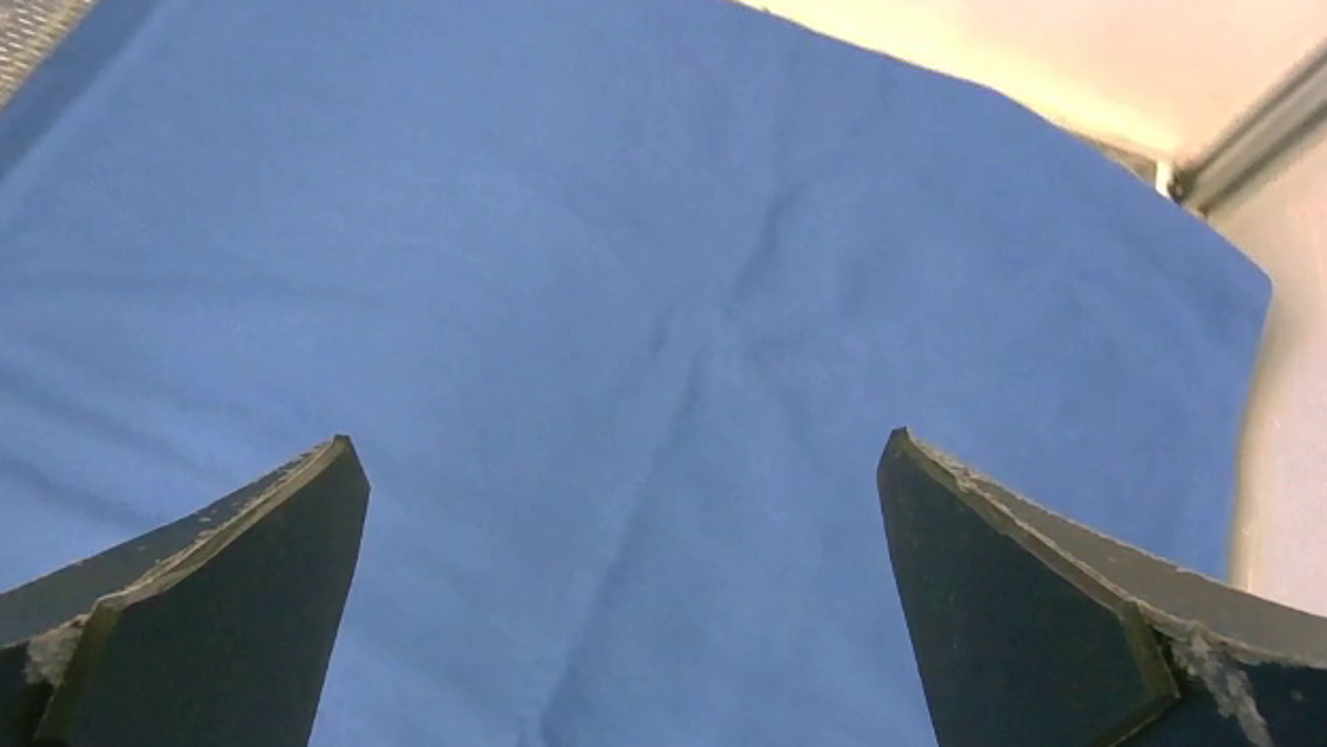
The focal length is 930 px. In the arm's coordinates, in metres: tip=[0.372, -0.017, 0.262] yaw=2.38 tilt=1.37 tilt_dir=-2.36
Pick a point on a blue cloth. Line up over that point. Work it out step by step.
Blue cloth: at (423, 191)
Where the gripper would land: (536, 678)
Gap right in the image ~ -0.068 m
Gap up in the image ~ 0.229 m
Image right, in the arm's axes = (cos(yaw), sin(yaw)) = (cos(2.38), sin(2.38)) = (-0.724, 0.690)
Image up, in the arm's axes = (-sin(yaw), cos(yaw)) = (-0.690, -0.724)
Move = gap right * image right + gap up * image up = -0.068 * (-0.724, 0.690) + 0.229 * (-0.690, -0.724) = (-0.109, -0.213) m
Goal = tip + move = (0.372, -0.017) + (-0.109, -0.213) = (0.263, -0.230) m
Length of the move = sqrt((-0.109)**2 + (-0.213)**2) = 0.239 m
Lined up to begin with (within 0.02 m)? 0.239 >= 0.02, so no
